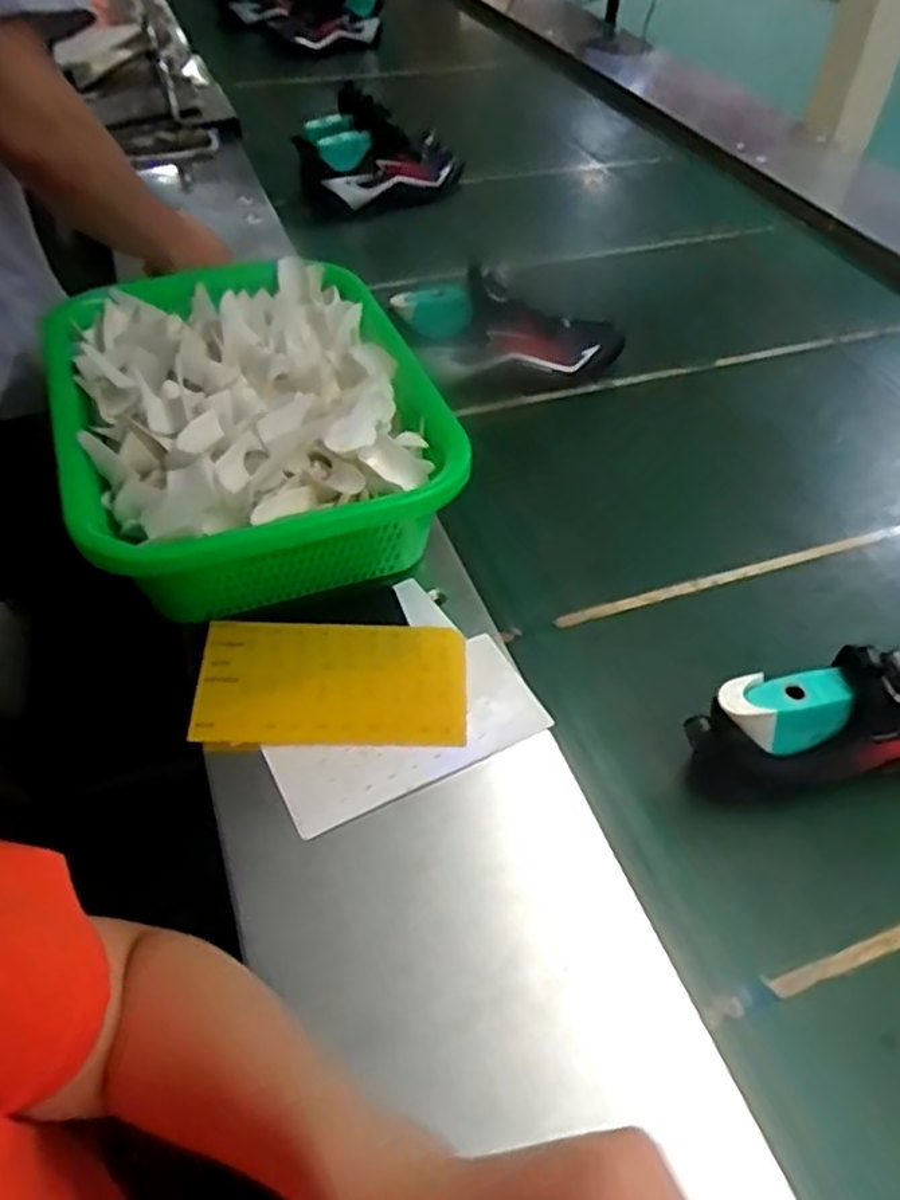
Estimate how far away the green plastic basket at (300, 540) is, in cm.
70.9
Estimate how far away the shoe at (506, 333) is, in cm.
93.6
